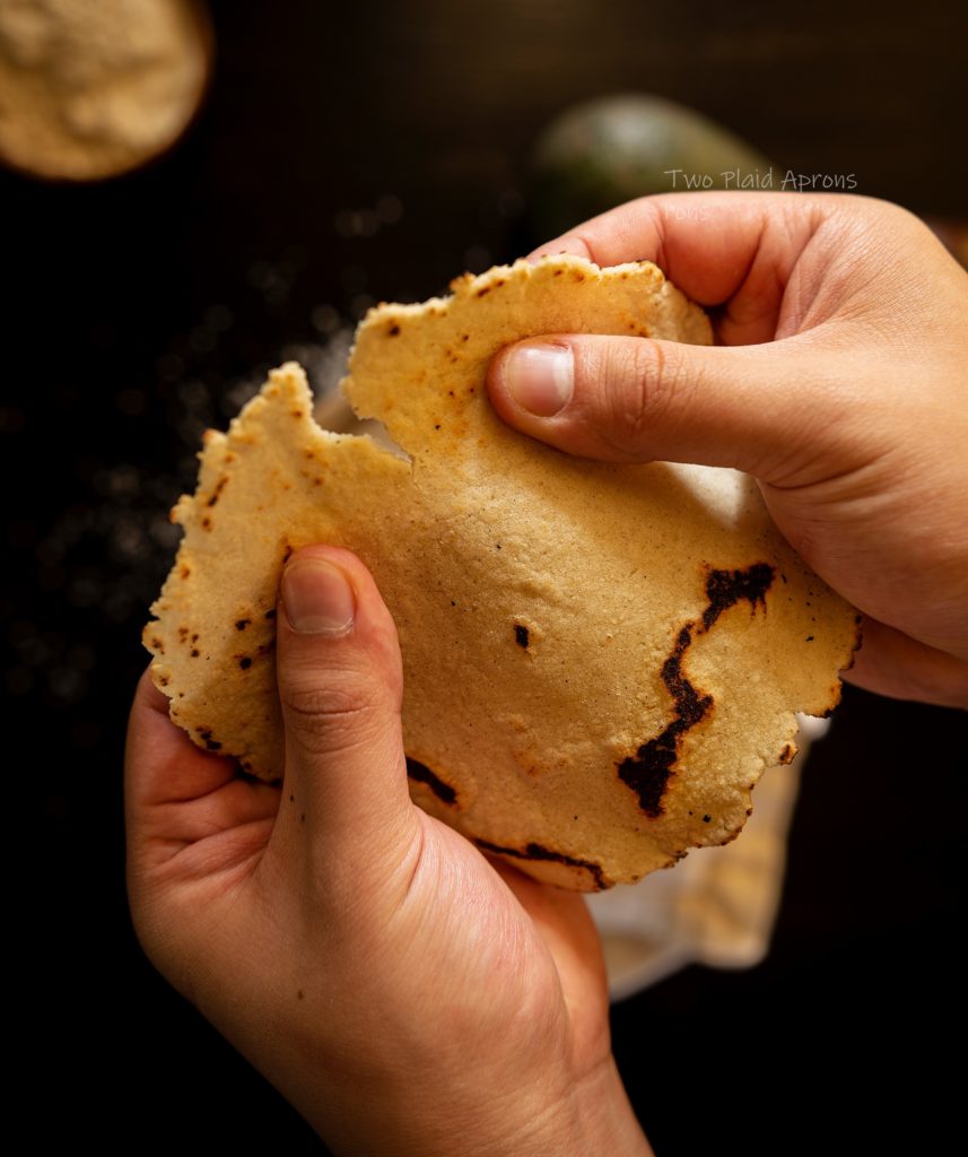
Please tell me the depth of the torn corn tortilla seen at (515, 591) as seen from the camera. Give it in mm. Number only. 240
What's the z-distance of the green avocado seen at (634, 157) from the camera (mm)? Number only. 351
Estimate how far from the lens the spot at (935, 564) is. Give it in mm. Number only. 249
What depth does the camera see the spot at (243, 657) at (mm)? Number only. 246
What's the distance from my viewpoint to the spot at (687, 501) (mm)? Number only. 250
